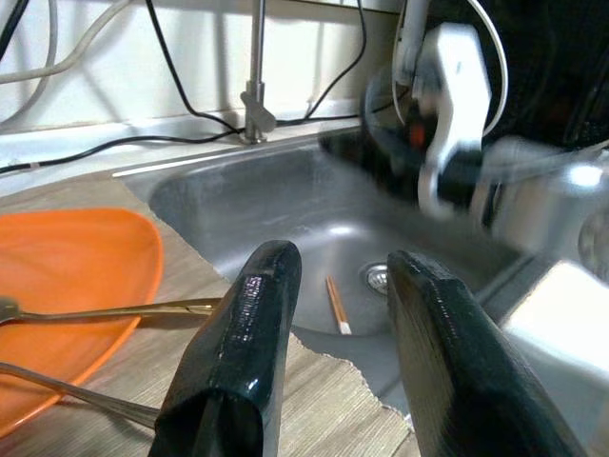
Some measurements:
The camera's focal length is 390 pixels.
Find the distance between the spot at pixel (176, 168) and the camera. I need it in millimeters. 492mm
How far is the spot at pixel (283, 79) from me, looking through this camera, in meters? 0.675m
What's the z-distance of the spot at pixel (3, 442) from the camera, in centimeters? 17.2cm
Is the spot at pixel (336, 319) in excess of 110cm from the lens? No
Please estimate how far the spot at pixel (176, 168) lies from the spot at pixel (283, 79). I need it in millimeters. 288mm
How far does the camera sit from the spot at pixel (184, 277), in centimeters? 28.5cm
